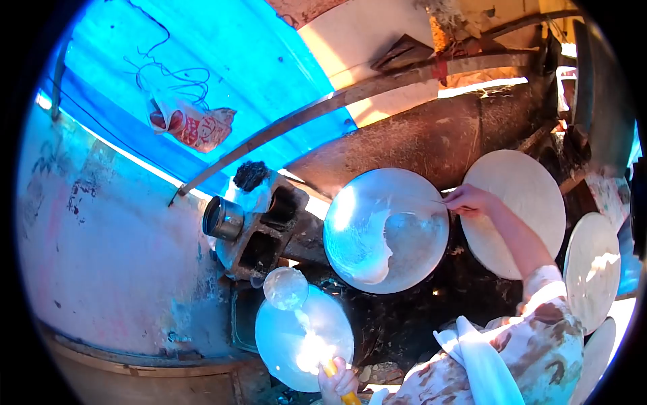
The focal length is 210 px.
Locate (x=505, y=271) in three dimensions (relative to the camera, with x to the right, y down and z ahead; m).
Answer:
(0.449, 0.161, 0.376)

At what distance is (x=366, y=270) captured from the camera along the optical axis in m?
0.55

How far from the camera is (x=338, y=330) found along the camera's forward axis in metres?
0.51

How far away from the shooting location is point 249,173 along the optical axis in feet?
2.13

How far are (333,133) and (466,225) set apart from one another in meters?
0.55

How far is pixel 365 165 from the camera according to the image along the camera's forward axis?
906 millimetres

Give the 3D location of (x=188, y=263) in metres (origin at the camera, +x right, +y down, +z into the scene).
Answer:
(-0.735, 0.279, 0.847)

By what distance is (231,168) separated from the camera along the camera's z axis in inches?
32.11

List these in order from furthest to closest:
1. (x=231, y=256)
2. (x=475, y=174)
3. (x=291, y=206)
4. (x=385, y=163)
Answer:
(x=385, y=163) → (x=291, y=206) → (x=231, y=256) → (x=475, y=174)

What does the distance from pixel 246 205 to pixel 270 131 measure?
25.4 centimetres

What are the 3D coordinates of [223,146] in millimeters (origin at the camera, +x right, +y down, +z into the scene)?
(-421, -243, 701)

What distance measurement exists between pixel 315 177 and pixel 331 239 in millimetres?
405

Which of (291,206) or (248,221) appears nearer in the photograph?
(248,221)

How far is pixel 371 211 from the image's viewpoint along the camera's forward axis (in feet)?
1.95

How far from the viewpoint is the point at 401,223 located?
54.3 centimetres

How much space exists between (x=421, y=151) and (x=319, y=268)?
0.74m

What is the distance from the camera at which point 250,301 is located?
1.08 m

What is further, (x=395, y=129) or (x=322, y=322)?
(x=395, y=129)

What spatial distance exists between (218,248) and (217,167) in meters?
0.35

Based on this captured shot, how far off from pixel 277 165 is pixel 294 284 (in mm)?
564

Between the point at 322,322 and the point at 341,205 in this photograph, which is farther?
the point at 341,205

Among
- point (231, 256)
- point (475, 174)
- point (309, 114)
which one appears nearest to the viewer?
point (475, 174)

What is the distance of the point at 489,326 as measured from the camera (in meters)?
0.29
